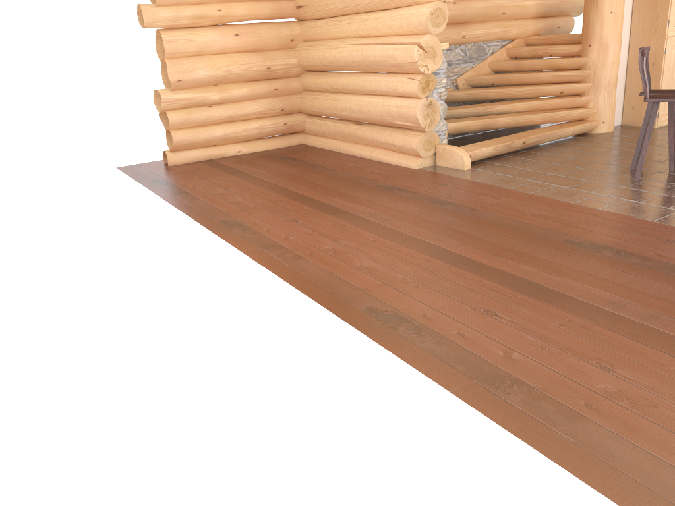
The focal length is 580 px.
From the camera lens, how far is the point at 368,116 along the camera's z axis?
27.0ft

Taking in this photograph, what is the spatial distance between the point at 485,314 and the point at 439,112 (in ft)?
14.3

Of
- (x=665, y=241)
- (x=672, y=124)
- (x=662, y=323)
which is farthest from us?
(x=672, y=124)

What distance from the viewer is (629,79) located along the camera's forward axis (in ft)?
30.1

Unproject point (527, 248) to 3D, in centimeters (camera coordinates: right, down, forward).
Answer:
(151, -4, 463)

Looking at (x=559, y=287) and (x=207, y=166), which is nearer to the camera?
(x=559, y=287)

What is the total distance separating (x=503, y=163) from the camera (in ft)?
24.5

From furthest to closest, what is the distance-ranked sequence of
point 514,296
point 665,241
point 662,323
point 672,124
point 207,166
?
point 207,166
point 672,124
point 665,241
point 514,296
point 662,323

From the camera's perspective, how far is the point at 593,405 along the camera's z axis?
2.70 metres

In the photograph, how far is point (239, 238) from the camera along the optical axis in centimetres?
540

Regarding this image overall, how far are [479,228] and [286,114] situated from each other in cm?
554

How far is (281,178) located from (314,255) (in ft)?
9.84

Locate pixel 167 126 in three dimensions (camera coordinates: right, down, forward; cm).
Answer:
(-265, -196, 909)

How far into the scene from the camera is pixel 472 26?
898 centimetres

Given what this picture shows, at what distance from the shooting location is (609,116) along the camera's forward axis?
29.2ft

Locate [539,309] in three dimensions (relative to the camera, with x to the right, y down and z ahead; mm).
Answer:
(1254, 354, 3627)

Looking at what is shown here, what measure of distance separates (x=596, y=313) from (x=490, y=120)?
512cm

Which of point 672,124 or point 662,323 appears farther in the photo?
point 672,124

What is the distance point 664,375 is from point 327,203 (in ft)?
13.1

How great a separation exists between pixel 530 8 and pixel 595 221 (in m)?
5.66

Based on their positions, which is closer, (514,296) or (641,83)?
(514,296)

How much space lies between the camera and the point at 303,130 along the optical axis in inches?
394

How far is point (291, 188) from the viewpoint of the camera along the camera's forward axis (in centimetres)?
705
